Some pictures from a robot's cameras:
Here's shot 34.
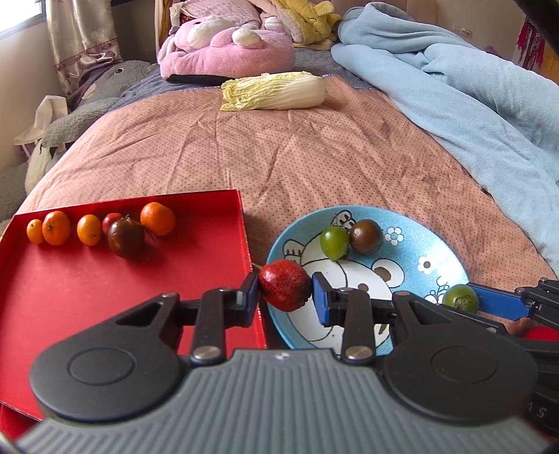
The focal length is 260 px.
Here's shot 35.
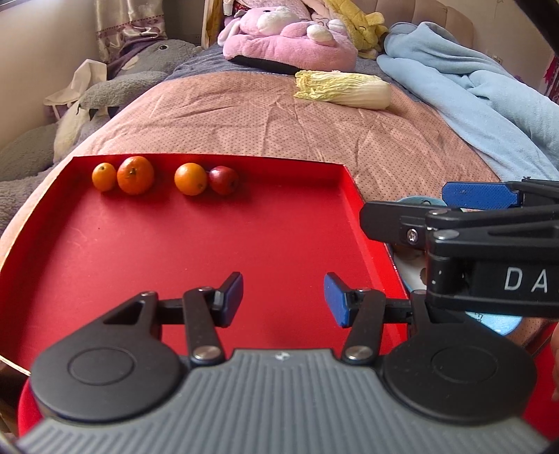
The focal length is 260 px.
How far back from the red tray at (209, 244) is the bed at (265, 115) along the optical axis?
Approx. 19.1 cm.

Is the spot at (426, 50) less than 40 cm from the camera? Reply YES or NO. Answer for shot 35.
NO.

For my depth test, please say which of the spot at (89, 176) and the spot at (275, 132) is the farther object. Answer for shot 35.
The spot at (275, 132).

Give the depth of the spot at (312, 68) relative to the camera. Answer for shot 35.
Approx. 54.4 cm.

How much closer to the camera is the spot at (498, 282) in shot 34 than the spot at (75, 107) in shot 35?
41.5 cm.

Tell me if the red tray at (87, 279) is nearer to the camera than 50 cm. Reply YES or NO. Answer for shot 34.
YES.

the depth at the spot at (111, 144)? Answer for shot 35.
Approx. 30.8 cm.

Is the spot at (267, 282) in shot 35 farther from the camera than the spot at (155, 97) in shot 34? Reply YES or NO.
NO.

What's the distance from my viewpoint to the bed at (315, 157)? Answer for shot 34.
Approx. 36.8 cm.

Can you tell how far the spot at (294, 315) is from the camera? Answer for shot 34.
Approx. 20.7 cm.

